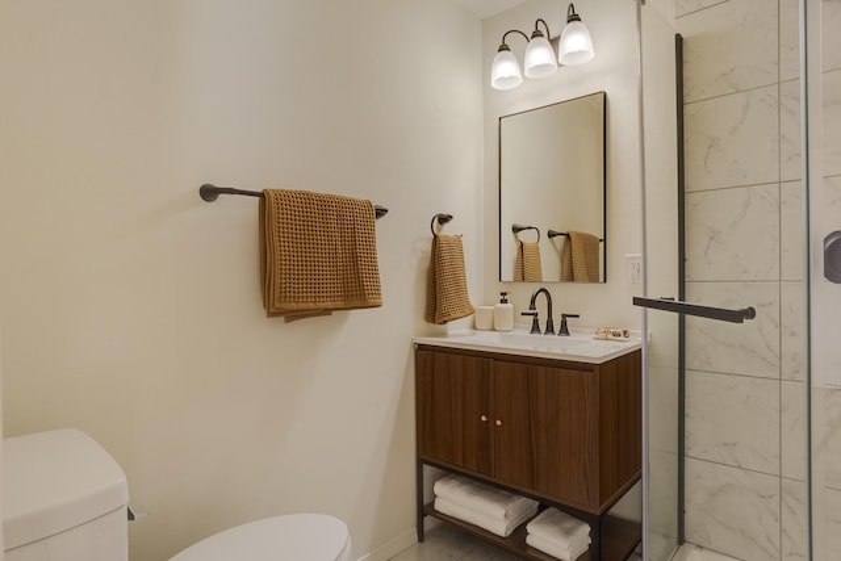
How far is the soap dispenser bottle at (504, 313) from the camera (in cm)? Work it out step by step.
Edge pixels: (504, 291), (504, 331)
True size ≈ 19.7 cm
Size in pixels = 331 − 291 = 40 px
Focal length ≈ 480 px
Depth = focal length × true size / size in pixels = 480 × 19.7 / 40 = 236.4 cm
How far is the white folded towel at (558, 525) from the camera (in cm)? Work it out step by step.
Edge pixels: (533, 518), (590, 542)
True size ≈ 22.6 cm
Size in pixels = √((590 − 533)² + (542 − 518)²) = 62 px
Depth = focal length × true size / size in pixels = 480 × 22.6 / 62 = 175.0 cm
